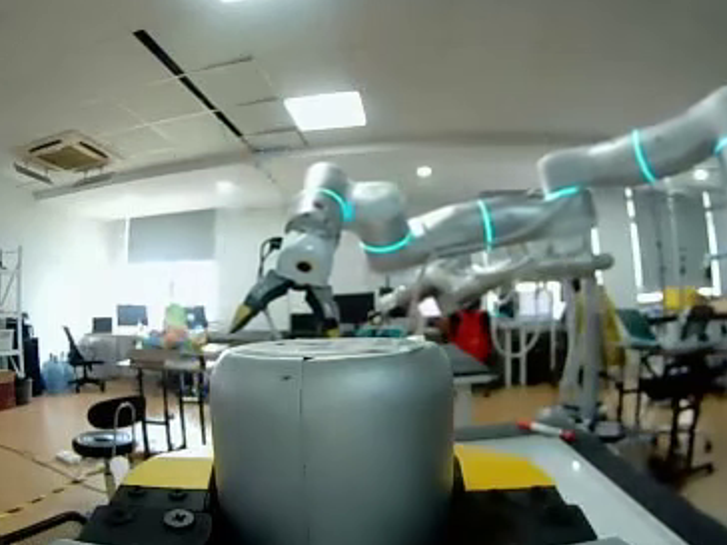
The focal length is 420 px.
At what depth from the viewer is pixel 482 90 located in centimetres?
307.2

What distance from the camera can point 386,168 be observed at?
4.551 metres

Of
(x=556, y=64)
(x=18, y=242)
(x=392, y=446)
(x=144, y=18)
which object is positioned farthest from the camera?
(x=18, y=242)

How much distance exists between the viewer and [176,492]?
0.076 metres

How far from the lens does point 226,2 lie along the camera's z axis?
1.881 meters

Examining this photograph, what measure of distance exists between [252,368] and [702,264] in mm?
5433

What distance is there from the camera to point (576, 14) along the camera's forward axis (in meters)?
2.000

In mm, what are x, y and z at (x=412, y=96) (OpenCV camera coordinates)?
(402, -1408, 3178)

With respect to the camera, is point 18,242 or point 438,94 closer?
point 438,94

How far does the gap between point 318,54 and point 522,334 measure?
124.72 inches

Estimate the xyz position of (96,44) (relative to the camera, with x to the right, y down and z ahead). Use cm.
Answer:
(-162.2, -140.4, 193.8)

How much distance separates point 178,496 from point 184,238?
5.599 meters

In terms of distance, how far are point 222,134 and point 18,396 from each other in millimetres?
3463

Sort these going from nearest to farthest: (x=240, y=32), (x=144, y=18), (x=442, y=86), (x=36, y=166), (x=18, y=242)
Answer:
(x=144, y=18), (x=240, y=32), (x=442, y=86), (x=36, y=166), (x=18, y=242)

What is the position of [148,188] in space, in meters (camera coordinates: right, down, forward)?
(-2.537, -0.996, 4.491)

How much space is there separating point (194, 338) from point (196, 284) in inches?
118.58

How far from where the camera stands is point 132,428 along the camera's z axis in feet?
5.241

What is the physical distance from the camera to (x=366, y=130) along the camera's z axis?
381.6 cm

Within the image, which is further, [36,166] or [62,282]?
[62,282]

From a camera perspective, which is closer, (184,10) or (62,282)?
(184,10)

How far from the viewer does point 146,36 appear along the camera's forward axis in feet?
6.589

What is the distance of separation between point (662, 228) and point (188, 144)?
17.115 ft

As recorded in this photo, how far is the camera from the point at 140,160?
13.067 feet
